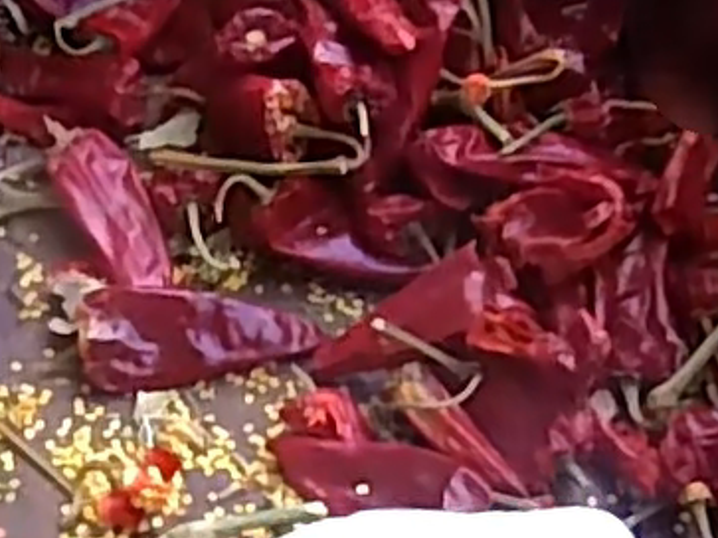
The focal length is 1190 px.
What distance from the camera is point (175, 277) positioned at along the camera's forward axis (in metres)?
0.463

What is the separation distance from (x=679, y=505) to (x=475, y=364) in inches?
3.28

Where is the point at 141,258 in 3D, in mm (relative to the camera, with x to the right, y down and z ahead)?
(-85, -4, 458)

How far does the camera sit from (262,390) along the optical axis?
43.9 centimetres

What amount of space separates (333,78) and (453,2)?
59 millimetres

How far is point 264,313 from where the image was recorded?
44.5 centimetres

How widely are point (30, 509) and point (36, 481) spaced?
0.010 metres

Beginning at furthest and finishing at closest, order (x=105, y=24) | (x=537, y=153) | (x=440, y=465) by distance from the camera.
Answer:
(x=105, y=24)
(x=537, y=153)
(x=440, y=465)

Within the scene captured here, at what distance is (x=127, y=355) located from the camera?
0.430 meters

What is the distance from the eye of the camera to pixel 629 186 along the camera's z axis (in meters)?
0.470

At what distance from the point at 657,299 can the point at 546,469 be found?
98 millimetres

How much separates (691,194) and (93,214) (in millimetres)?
236

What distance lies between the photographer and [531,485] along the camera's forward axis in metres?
0.407

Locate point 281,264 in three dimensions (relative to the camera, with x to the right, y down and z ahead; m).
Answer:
(-0.031, -0.002, 0.477)

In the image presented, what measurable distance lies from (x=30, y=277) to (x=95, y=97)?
86mm

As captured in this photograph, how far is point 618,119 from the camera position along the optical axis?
0.522 meters

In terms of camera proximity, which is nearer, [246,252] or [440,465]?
[440,465]

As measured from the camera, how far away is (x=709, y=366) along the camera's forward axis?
447mm

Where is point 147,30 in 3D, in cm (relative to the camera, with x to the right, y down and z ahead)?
(-9.5, -10.7, 53.1)

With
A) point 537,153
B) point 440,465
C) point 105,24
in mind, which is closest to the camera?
point 440,465

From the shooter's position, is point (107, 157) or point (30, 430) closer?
point (30, 430)

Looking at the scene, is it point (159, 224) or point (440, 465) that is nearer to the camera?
point (440, 465)

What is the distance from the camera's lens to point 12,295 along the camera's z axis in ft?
1.501
